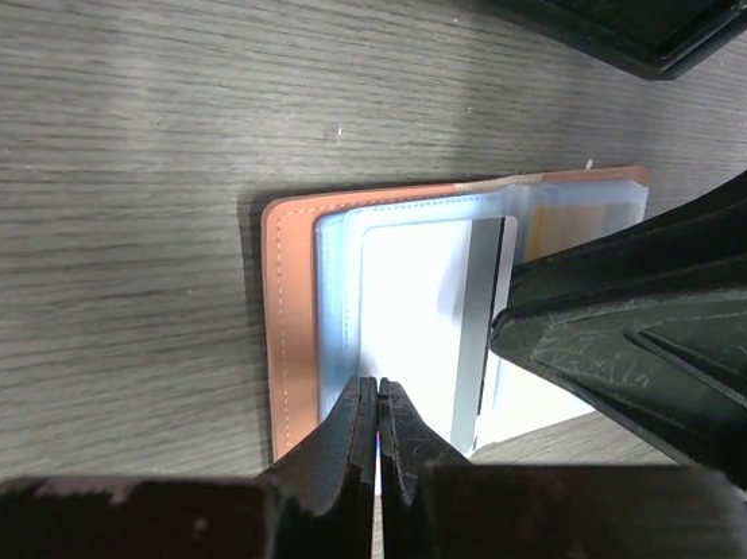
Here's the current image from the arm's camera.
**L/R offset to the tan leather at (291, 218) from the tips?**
Looks like 2.0 cm left.

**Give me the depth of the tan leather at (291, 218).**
It's 13.0 cm away.

